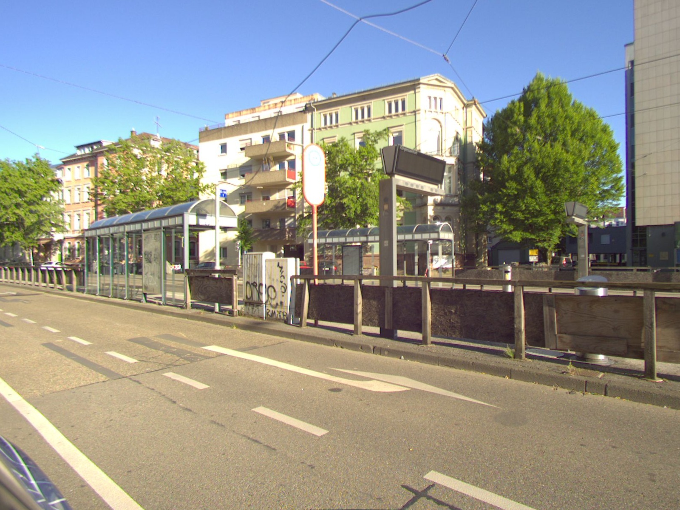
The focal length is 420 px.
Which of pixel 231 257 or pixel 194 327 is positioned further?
pixel 231 257

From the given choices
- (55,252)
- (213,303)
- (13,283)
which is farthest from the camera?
(55,252)

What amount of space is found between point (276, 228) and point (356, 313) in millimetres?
36321

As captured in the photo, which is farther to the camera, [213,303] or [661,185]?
[661,185]

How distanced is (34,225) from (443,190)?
209 feet

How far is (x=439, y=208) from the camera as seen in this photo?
34208 millimetres

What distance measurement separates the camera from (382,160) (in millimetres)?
7222

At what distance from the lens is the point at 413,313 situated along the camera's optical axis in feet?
21.9

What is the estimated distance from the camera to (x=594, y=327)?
485cm

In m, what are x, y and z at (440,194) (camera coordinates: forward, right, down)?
(8.21, 1.97, -1.15)

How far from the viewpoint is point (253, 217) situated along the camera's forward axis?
44424 millimetres

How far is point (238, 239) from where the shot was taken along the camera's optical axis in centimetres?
3945

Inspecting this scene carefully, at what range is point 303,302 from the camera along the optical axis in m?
8.41

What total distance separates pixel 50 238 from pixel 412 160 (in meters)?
66.5

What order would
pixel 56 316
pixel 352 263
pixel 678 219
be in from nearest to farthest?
pixel 56 316, pixel 352 263, pixel 678 219

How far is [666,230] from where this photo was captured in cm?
3162

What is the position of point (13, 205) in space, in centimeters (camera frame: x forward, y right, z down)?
(5369, -3987, -588)

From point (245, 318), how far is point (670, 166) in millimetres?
35709

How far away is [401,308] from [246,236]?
1337 inches

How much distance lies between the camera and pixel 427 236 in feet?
61.1

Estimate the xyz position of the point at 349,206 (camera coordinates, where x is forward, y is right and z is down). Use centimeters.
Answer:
(2958, 71, -327)

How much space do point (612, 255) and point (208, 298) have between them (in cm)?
8284

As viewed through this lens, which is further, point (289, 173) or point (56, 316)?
point (289, 173)
